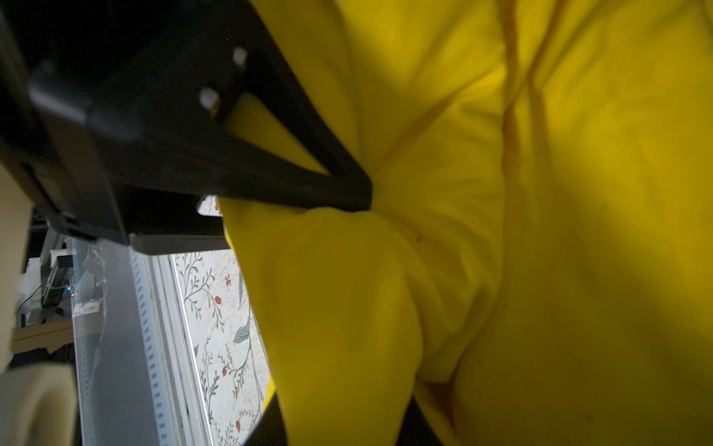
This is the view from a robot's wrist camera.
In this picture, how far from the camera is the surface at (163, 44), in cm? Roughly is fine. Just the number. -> 7
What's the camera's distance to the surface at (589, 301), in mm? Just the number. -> 80
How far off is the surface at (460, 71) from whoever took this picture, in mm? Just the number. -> 89
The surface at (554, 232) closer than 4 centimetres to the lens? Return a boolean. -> false
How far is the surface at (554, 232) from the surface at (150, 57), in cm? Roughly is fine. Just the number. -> 13
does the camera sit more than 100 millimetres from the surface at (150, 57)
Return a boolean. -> false
